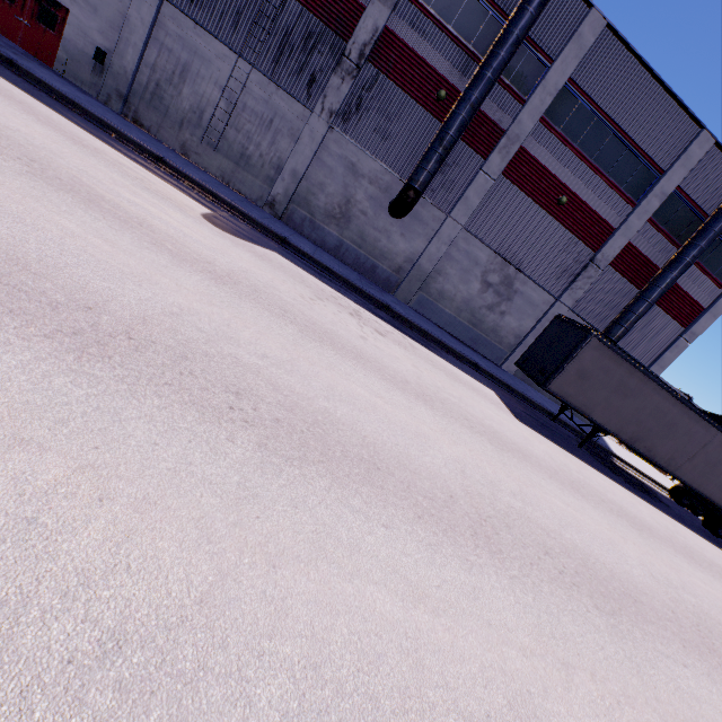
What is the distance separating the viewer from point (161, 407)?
325cm

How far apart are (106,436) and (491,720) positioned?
3489 mm

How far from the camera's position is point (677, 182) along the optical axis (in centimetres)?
1834

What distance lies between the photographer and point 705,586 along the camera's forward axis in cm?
895

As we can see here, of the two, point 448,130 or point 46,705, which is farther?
point 448,130

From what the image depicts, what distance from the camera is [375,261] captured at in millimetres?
19266

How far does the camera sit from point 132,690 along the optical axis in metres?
1.67

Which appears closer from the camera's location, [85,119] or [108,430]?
[108,430]

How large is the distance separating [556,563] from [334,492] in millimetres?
3847

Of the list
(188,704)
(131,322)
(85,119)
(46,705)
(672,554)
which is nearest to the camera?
(46,705)

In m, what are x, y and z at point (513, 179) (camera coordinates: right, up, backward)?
(7.67, 9.08, -18.11)

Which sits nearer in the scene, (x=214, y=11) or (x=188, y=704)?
(x=188, y=704)

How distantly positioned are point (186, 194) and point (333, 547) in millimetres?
12170

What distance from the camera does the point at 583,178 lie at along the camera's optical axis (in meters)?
18.2

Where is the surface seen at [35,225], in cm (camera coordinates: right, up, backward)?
(-415, 173, -460)

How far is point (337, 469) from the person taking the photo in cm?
403

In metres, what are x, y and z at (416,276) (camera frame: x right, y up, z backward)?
(3.01, 4.54, -19.48)

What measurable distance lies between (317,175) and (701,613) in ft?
64.3

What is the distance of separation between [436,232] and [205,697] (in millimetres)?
19437

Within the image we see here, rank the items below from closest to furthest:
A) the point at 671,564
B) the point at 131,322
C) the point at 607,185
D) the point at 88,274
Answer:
the point at 131,322 < the point at 88,274 < the point at 671,564 < the point at 607,185

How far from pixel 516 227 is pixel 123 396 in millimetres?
20249

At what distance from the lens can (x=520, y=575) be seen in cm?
441

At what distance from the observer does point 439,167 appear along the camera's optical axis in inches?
639
